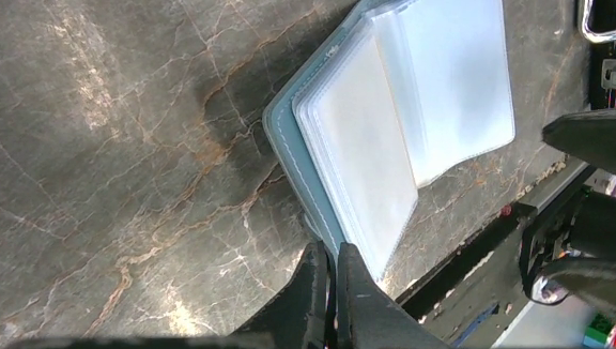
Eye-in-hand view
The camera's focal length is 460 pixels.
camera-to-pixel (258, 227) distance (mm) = 187
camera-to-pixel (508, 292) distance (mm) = 400
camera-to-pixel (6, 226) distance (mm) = 128
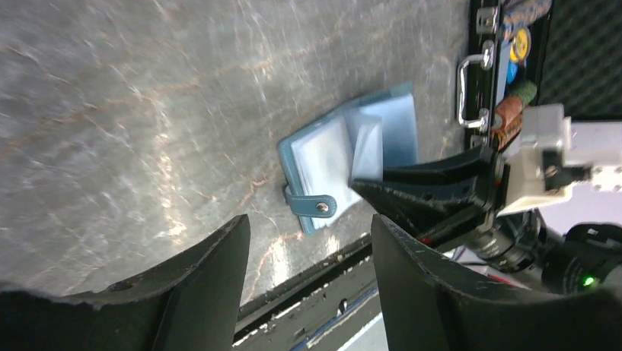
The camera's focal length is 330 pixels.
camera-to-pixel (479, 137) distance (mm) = 503
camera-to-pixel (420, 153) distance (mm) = 444
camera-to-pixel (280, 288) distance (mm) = 322
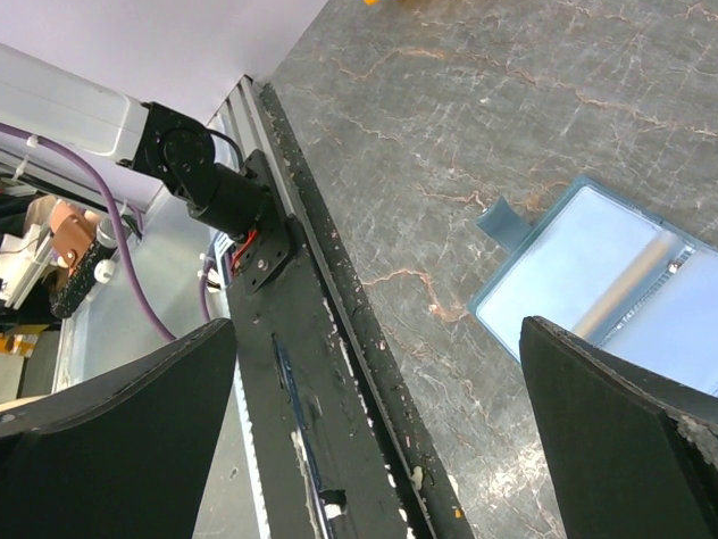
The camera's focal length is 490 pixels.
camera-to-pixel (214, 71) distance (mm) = 730
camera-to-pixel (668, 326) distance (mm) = 203
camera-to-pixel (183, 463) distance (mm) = 112
